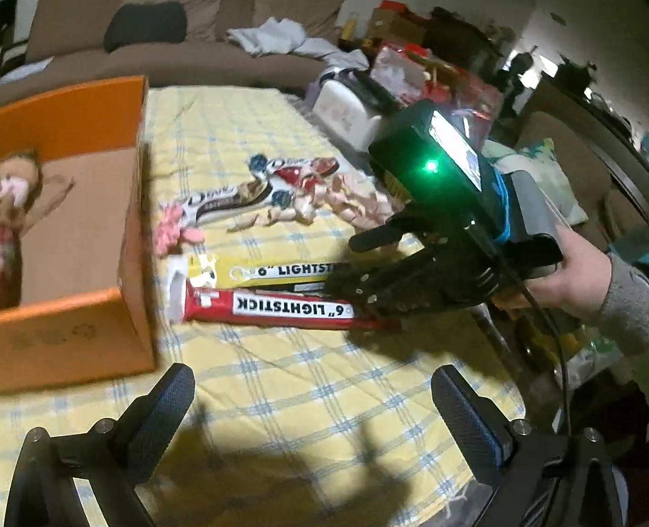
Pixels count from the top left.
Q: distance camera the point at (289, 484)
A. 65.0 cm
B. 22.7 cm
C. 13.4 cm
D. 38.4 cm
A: C
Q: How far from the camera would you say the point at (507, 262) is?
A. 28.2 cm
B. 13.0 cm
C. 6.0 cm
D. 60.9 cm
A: B
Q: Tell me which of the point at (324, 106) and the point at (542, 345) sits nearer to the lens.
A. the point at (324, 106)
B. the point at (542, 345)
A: B
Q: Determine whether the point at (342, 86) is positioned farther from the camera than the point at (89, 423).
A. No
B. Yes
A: B
